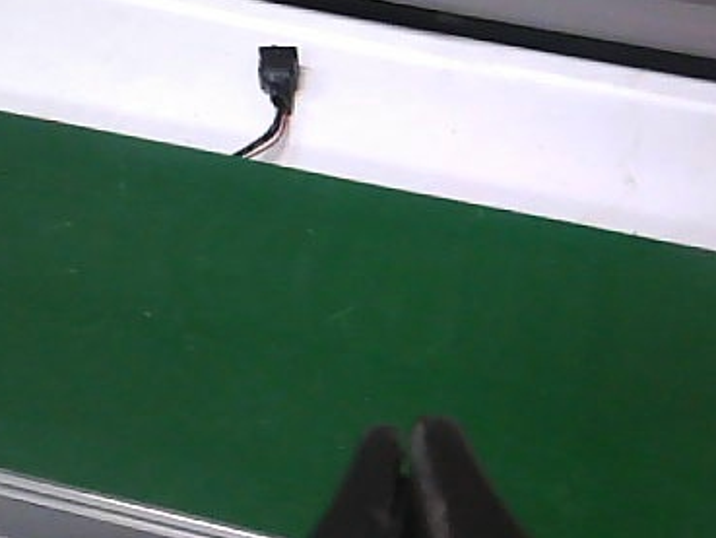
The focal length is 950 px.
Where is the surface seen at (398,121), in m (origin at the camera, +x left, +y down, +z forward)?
(-0.021, -0.078, 0.500)

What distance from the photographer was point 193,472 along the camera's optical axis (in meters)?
0.316

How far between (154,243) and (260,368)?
7.0 cm

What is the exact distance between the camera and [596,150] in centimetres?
48.4

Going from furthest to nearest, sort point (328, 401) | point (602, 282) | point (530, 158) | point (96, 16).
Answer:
point (96, 16)
point (530, 158)
point (602, 282)
point (328, 401)

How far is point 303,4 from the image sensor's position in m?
0.562

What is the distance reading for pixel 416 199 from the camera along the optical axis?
0.378m

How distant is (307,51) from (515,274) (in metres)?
0.233

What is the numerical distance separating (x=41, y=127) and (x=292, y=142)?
0.429 feet

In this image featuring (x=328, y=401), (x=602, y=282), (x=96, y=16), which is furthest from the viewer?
(x=96, y=16)

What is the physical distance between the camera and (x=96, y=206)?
381 mm

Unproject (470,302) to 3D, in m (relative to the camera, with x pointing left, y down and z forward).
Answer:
(-0.041, 0.012, 0.350)

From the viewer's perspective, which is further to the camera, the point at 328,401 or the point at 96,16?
the point at 96,16

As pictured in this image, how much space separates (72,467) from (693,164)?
0.328 metres

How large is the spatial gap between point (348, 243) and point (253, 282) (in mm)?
39

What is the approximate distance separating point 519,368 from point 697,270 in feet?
0.267

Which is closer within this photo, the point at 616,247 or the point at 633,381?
the point at 633,381

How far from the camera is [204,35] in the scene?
54.2cm

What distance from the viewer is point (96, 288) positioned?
1.178 feet

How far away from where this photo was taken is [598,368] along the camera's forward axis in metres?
0.333

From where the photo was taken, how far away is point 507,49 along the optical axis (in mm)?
530

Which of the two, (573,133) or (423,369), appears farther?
(573,133)

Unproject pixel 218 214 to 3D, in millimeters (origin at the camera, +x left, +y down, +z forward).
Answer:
(55, -21, 377)
